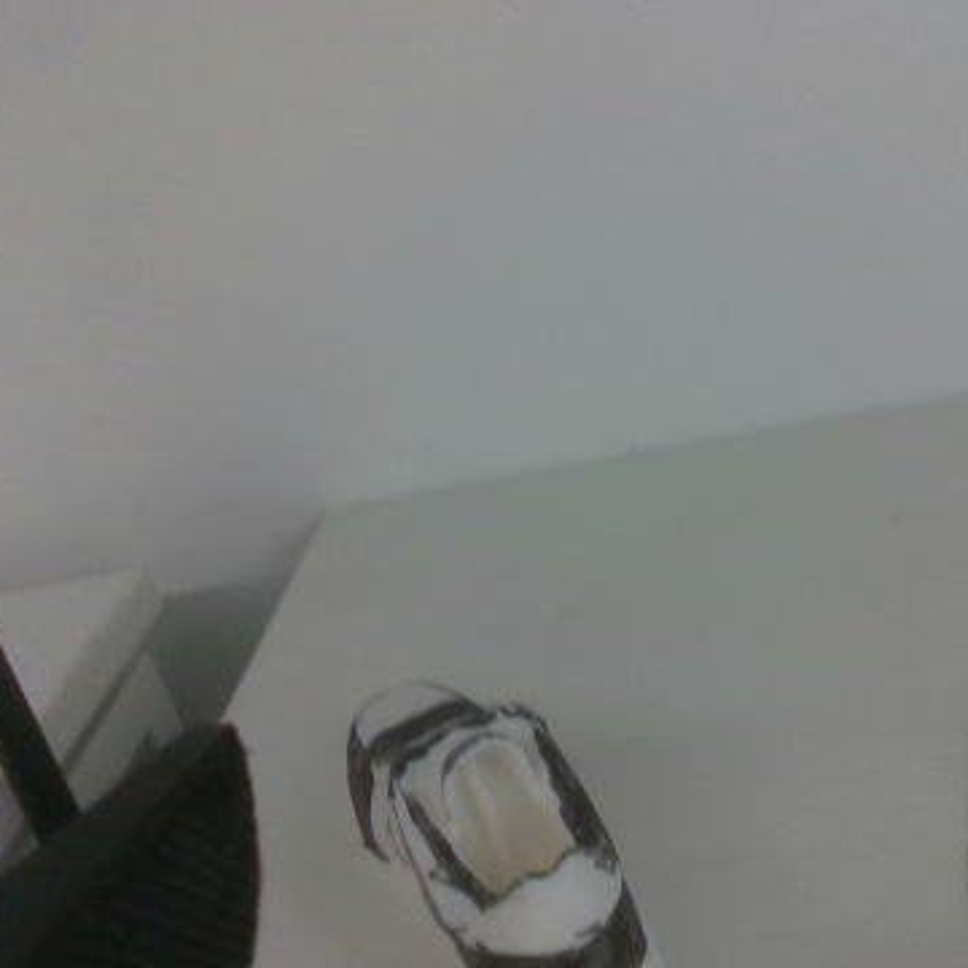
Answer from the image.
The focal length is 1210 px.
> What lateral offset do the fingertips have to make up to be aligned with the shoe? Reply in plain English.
That's 1.1 in to the left.
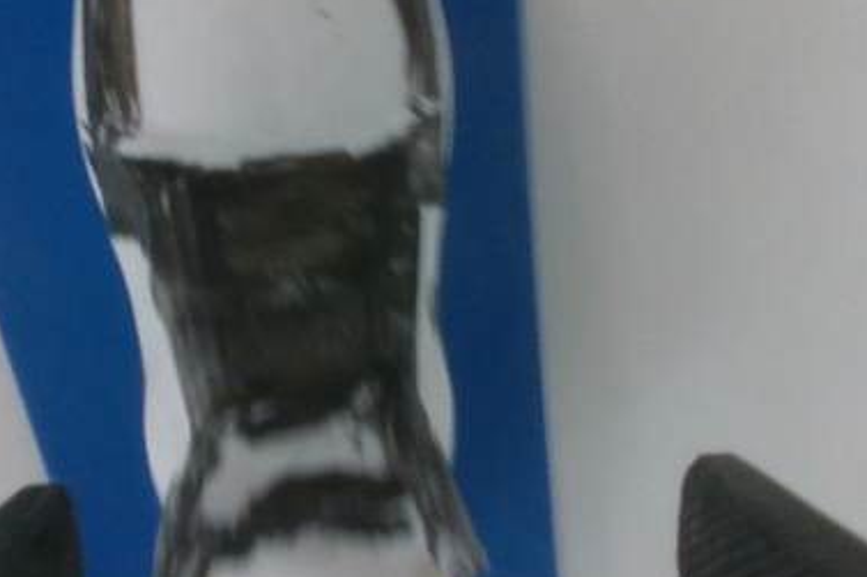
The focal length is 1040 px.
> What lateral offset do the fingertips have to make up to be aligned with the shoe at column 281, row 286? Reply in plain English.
That's 0.6 in to the left.
